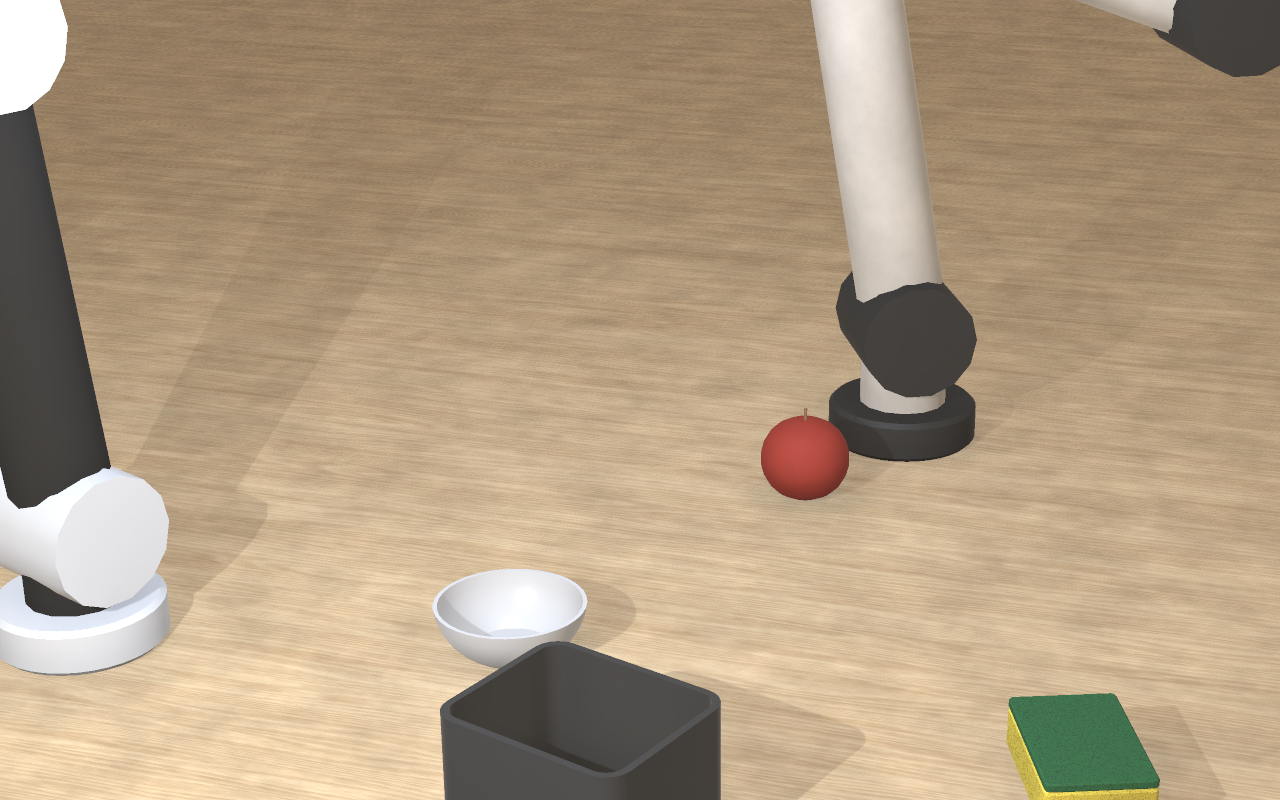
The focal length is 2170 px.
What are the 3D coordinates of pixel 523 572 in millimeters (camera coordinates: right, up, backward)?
(-85, -126, -1585)

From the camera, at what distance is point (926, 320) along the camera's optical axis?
1.824 m

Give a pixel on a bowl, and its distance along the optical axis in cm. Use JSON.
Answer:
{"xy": [508, 613], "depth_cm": 158.3}

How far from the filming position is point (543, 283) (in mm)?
2324

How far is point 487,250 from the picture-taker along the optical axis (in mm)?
2435

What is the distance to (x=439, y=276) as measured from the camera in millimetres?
2351

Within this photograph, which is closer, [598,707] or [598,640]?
[598,707]

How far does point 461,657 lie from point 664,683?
0.257m

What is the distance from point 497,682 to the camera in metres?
1.340

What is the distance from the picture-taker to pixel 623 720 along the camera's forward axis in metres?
1.364

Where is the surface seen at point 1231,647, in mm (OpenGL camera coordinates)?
(421, -176, -1544)

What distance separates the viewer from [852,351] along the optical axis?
6.943ft

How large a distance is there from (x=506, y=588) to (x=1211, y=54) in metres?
0.669

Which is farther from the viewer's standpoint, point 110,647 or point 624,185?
point 624,185

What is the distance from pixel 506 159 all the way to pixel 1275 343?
1071mm

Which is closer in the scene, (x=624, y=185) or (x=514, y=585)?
(x=514, y=585)

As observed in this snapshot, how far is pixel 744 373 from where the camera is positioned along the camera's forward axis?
2.065m

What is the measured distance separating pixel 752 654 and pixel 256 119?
168.4 centimetres
